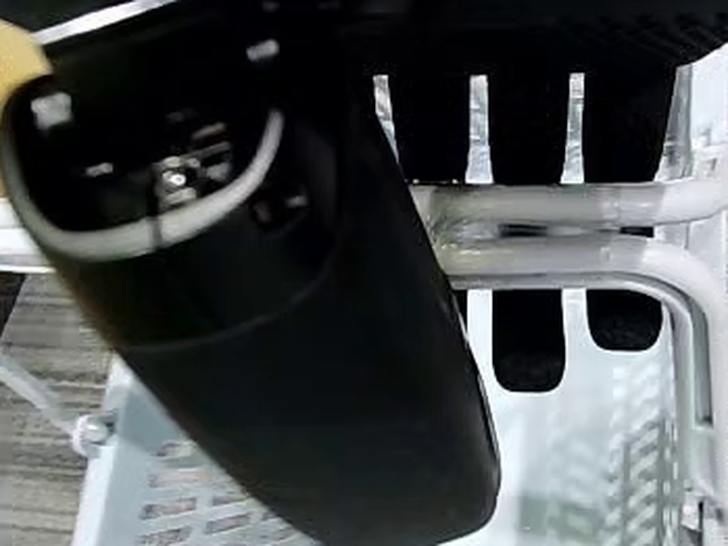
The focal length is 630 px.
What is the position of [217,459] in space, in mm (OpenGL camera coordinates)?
(-17, -22, -79)

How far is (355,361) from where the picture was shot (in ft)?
0.222

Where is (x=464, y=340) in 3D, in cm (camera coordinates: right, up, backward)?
(1.3, -0.9, -8.2)

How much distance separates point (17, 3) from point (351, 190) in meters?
0.034

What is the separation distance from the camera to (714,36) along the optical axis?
0.063 m

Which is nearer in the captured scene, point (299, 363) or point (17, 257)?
point (299, 363)

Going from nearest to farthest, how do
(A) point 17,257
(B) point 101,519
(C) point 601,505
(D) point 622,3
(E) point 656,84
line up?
(D) point 622,3 < (E) point 656,84 < (A) point 17,257 < (B) point 101,519 < (C) point 601,505

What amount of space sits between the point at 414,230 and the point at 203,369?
0.026 metres

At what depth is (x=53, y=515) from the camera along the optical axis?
686 millimetres

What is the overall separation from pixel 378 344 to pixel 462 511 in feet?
0.140

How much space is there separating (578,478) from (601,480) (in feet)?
0.056

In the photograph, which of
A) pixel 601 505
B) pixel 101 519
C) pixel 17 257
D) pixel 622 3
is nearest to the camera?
pixel 622 3

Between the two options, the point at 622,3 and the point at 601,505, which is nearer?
the point at 622,3

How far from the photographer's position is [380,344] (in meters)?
0.068

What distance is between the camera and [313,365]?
6.7cm

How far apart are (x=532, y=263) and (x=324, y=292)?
0.046 metres

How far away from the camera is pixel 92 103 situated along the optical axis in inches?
2.44

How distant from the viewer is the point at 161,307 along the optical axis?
6.0cm

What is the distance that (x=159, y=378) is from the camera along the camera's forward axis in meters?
0.067

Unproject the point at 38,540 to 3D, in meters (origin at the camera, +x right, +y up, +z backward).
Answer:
(-0.307, -0.259, -0.678)

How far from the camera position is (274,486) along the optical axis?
8.2cm

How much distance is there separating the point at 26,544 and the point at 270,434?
2.370 feet

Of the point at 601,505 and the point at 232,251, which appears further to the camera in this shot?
the point at 601,505
